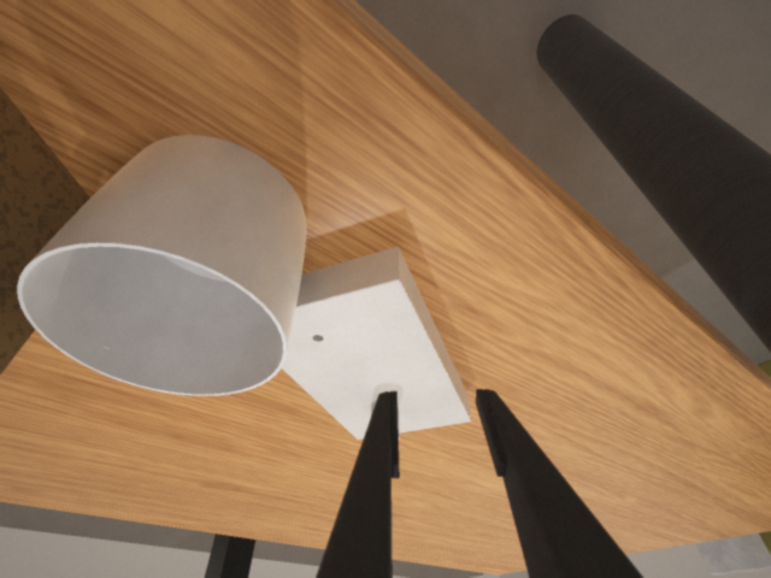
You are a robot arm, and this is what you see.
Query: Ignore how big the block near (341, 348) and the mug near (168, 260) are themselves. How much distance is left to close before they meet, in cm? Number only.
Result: 0.5
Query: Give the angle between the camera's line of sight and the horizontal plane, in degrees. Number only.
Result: 43
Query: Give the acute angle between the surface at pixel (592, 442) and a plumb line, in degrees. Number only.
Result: 90
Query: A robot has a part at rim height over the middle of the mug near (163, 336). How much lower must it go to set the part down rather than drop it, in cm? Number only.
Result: 7.0
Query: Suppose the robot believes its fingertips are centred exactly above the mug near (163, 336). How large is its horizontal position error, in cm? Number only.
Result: 10.1
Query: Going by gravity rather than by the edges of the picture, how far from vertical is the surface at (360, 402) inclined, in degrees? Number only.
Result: 90
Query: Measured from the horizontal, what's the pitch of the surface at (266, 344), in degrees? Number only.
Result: 89
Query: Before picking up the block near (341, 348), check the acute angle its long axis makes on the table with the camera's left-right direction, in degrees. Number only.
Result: 69
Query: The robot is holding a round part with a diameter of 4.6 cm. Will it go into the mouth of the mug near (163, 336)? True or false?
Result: true
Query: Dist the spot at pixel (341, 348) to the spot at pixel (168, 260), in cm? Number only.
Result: 10.9
